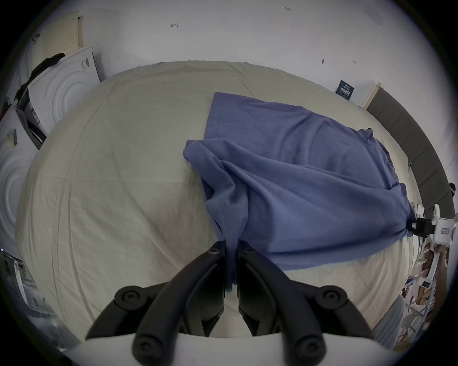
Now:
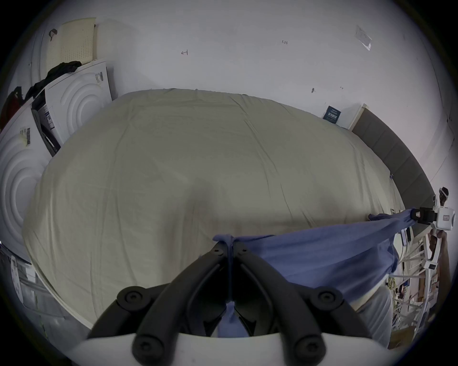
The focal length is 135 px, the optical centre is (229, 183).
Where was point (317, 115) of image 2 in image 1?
[329, 88]
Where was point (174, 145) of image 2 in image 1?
[142, 114]
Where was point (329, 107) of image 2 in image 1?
[341, 82]
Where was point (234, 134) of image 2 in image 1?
[224, 94]
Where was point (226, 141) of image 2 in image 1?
[211, 102]
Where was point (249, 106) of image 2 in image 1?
[249, 71]
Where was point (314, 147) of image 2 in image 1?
[331, 117]
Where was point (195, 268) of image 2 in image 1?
on the gripper
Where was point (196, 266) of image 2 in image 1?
on the gripper
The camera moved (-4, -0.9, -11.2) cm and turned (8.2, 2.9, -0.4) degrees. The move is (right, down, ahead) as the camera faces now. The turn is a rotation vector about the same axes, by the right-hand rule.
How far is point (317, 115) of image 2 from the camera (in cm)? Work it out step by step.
Match in image 1: (329, 88)
Lens distortion: too large to triangulate
Depth ~ 94.2 cm
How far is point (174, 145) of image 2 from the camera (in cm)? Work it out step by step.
Match in image 1: (142, 114)
Lens distortion: too large to triangulate
Depth ~ 33.5 cm
